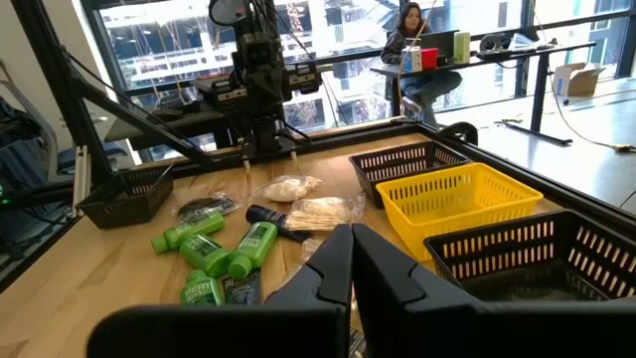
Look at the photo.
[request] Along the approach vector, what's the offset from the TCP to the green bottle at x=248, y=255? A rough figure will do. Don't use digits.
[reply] twenty-one centimetres
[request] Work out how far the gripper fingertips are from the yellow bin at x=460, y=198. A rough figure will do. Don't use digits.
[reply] thirty-seven centimetres
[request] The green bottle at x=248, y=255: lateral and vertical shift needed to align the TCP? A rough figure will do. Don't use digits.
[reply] ten centimetres to the left, fifteen centimetres down
